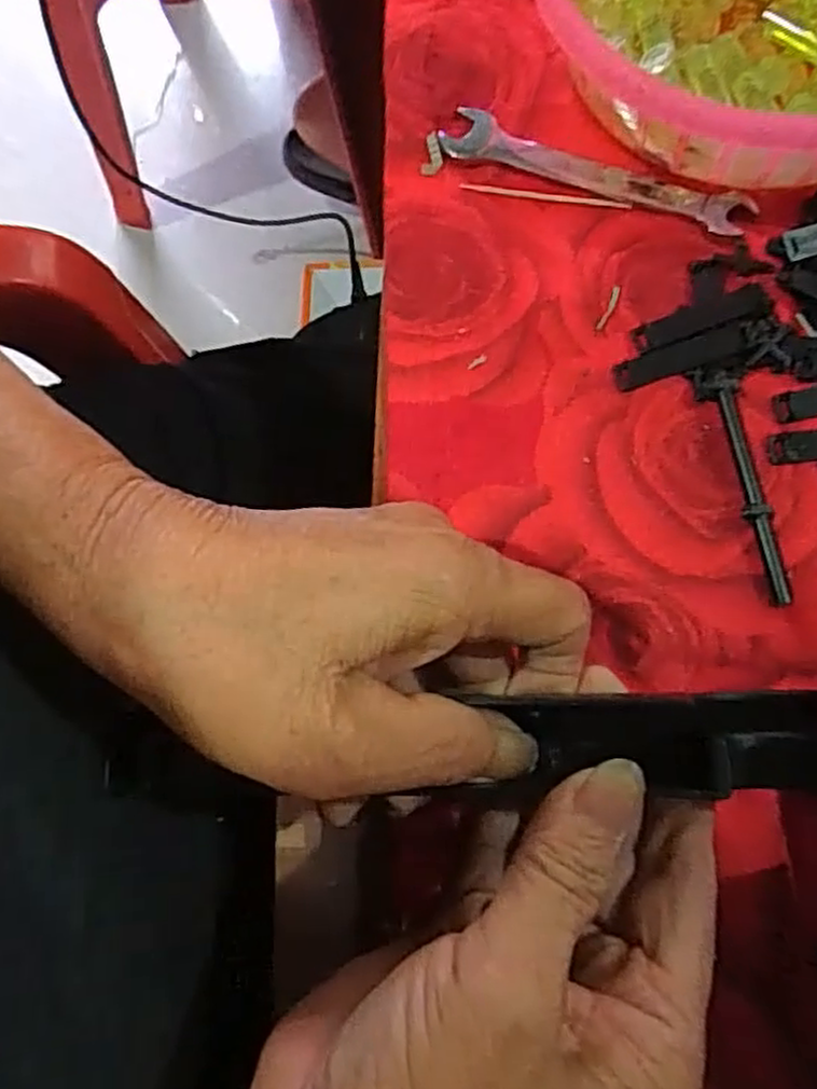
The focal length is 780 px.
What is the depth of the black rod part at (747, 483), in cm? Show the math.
Opposite edges: (707, 373), (790, 602)
Physical size parallel to the image plane ≈ 8.0 cm
Size in pixels = √((790 - 707)² + (602 - 373)²) = 244 px
Depth = focal length · physical size / size in pixels = 780 · 8.0 / 244 = 25.6 cm
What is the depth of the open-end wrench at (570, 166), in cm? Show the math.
Opposite edges: (426, 138), (758, 211)
Physical size parallel to the image plane ≈ 12.6 cm
Size in pixels = √((758 - 426)² + (211 - 138)²) = 340 px
Depth = focal length · physical size / size in pixels = 780 · 12.6 / 340 = 28.9 cm
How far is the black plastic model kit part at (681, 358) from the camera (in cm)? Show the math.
Opposite edges: (614, 380), (746, 341)
Physical size parallel to the image plane ≈ 4.7 cm
Size in pixels = √((746 - 614)² + (380 - 341)²) = 138 px
Depth = focal length · physical size / size in pixels = 780 · 4.7 / 138 = 26.6 cm
